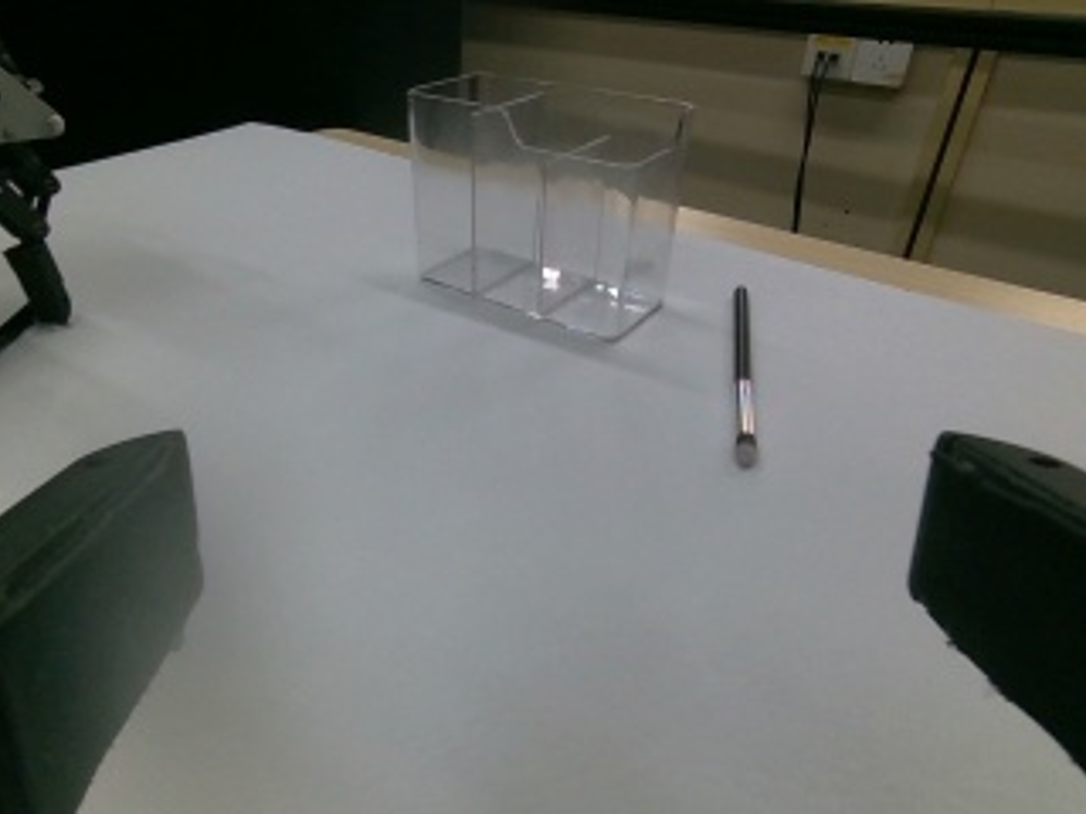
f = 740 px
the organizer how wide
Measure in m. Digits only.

0.132

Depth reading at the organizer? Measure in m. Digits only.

0.327

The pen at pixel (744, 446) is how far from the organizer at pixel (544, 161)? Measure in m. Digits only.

0.151

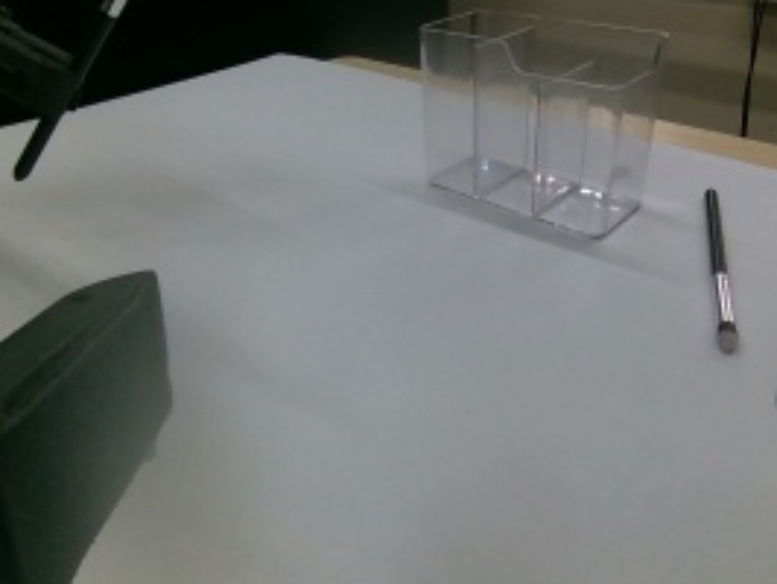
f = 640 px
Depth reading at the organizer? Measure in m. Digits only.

0.328

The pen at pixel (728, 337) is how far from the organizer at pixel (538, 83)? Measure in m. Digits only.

0.153

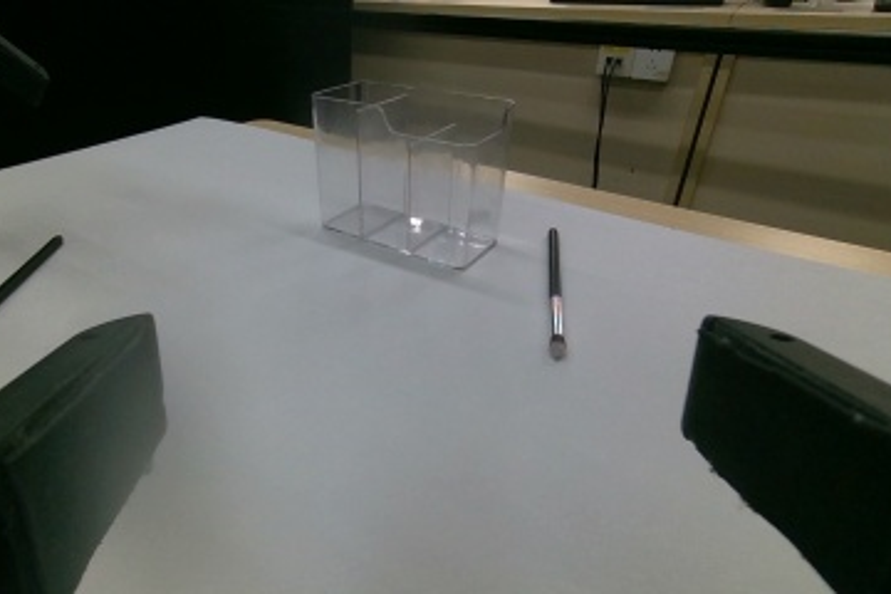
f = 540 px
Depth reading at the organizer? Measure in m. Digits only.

0.334

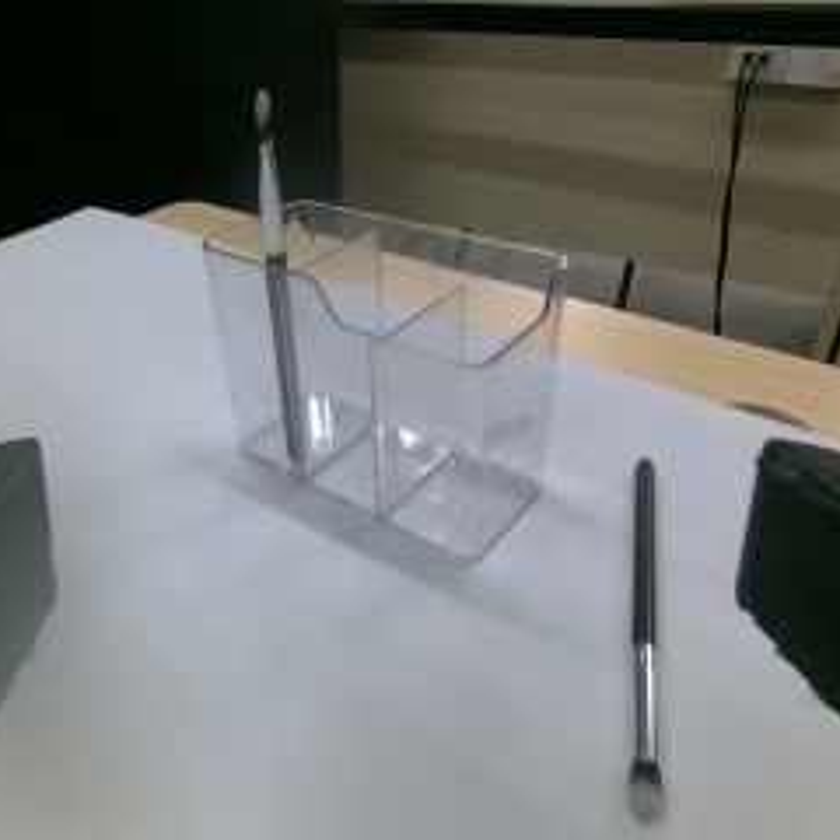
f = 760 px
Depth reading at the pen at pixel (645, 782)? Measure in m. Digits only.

0.204

